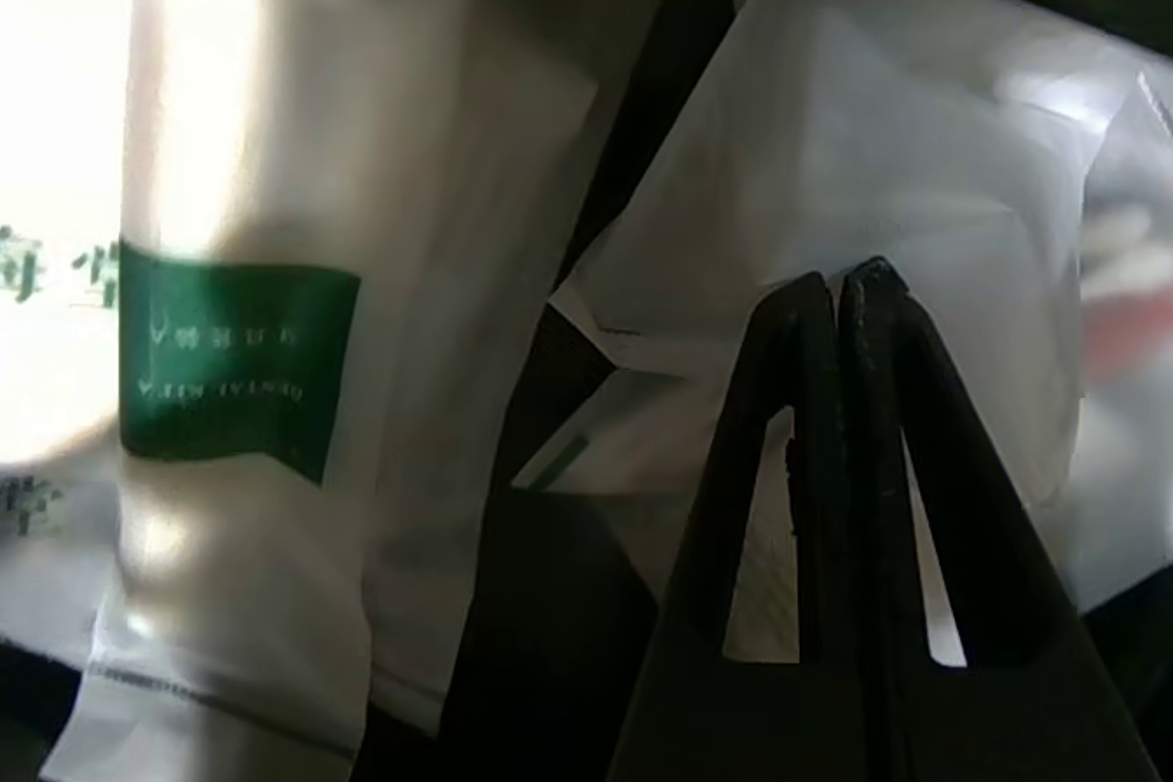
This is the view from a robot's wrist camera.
the green label at pixel (x=233, y=327) span across: 2.4 cm
